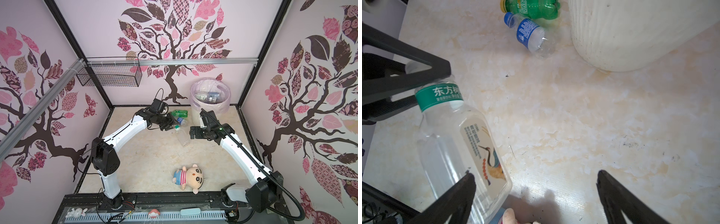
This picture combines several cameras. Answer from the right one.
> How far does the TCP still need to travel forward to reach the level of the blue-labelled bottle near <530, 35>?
26.1 centimeters.
